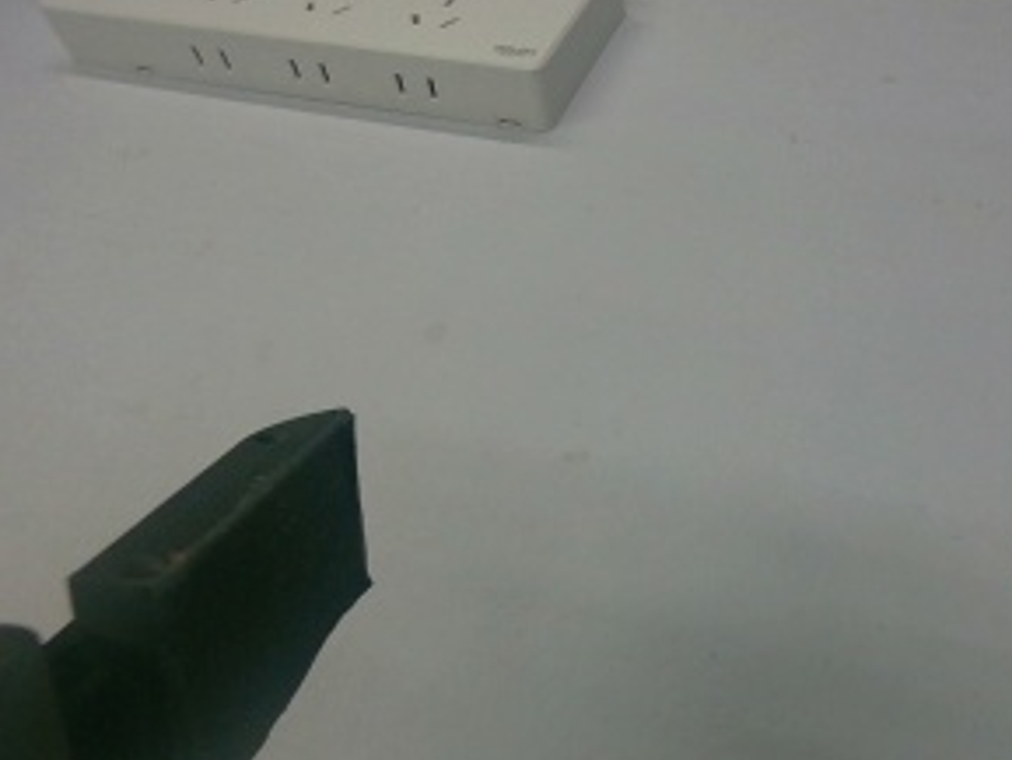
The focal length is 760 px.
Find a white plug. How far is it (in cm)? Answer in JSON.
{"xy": [449, 47], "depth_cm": 26.2}
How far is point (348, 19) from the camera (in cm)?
28.4
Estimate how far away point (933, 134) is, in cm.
25.7
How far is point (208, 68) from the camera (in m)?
0.293
